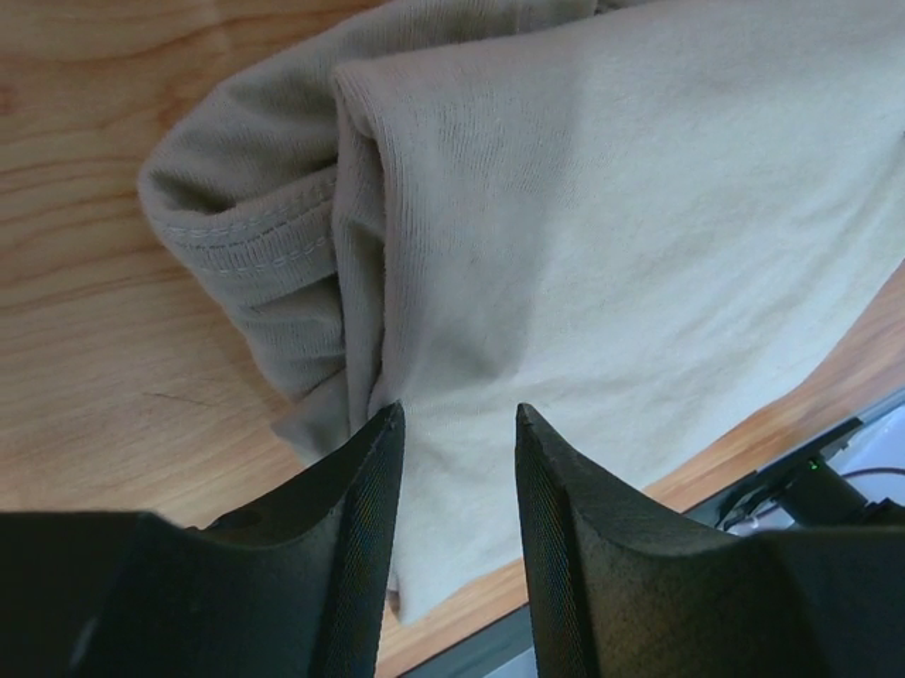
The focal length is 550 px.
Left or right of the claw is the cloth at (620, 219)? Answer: Right
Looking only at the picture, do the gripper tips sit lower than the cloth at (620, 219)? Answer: Yes
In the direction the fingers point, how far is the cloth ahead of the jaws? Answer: 2.7 centimeters
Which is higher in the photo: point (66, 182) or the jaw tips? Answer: Point (66, 182)
